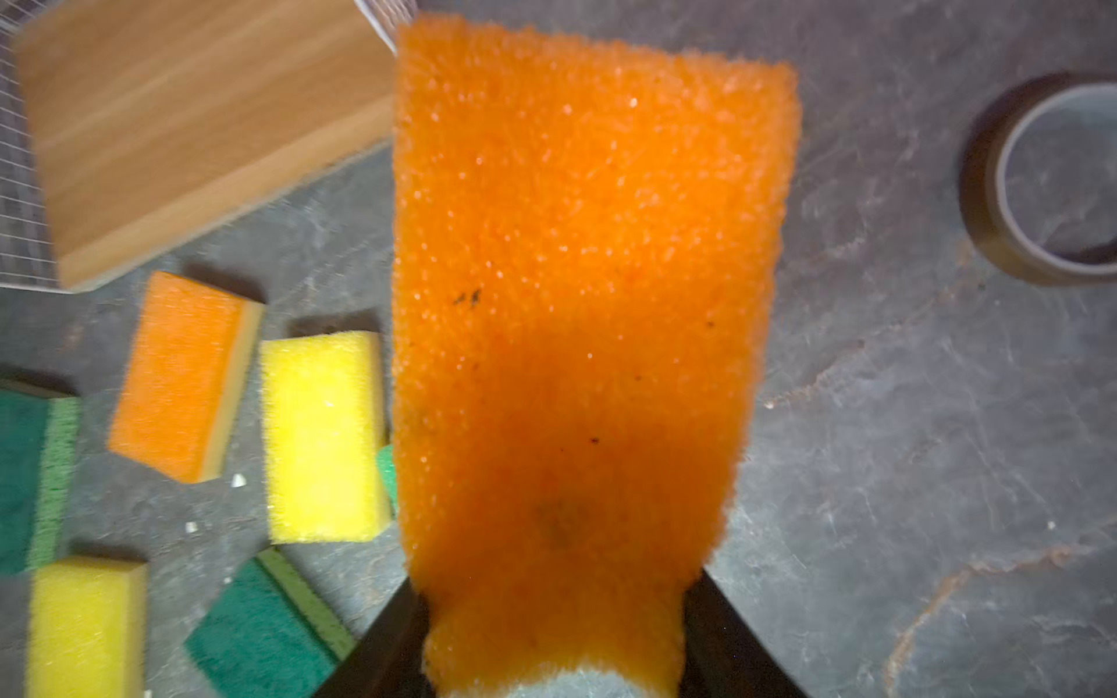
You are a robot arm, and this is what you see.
Operator: Relative to the photo, should the yellow sponge at x=323, y=413 be pushed down or up so it arrives at the tape roll?
[A] down
[B] up
Robot: [B]
Operator: Is the orange-topped sponge at x=195, y=335 less than 0.06 m in width?
[A] No
[B] Yes
Robot: [A]
Operator: To get the dark green sponge at x=262, y=652 over to the tape roll, would it have to go right or left in the image?
[A] right
[B] left
Robot: [A]
Operator: Pretend the robot grabs the tape roll and brings it to the yellow sponge at x=323, y=413. Does the gripper carry it left or right in the frame?
[A] right
[B] left
Robot: [B]
